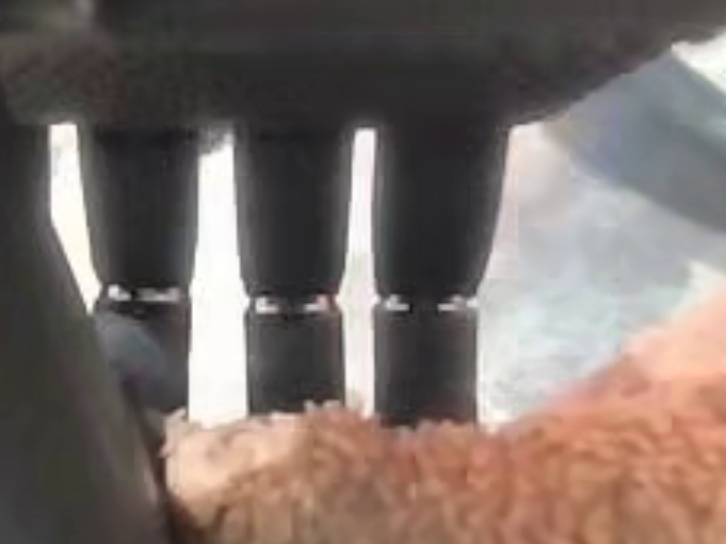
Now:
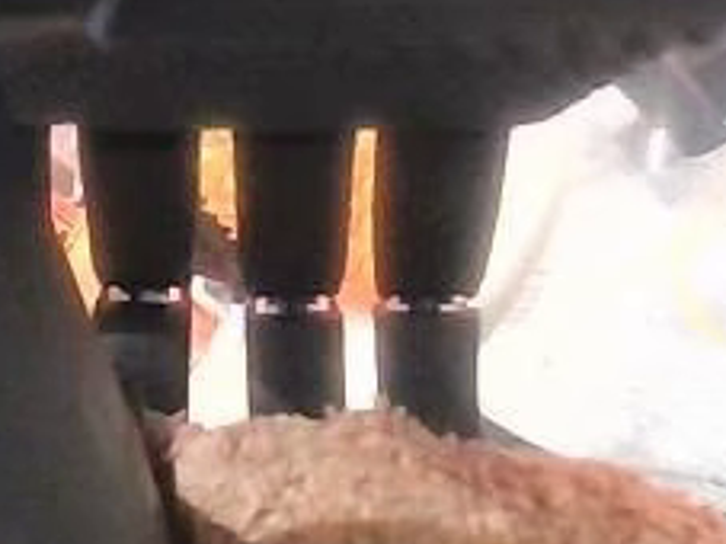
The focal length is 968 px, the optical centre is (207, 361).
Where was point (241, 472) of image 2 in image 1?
moved
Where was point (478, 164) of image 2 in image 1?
on the gripper
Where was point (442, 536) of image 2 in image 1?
moved
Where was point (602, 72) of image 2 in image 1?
on the gripper
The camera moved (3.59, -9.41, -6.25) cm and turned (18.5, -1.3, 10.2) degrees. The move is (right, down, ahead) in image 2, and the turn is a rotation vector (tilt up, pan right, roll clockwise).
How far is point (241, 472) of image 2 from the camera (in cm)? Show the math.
Match in image 1: it moved, so can't triangulate
Estimated depth ≈ 8.4 cm
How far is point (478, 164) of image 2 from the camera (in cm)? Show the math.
Match in image 1: it moves with the camera, so can't triangulate
Estimated depth ≈ 10.5 cm
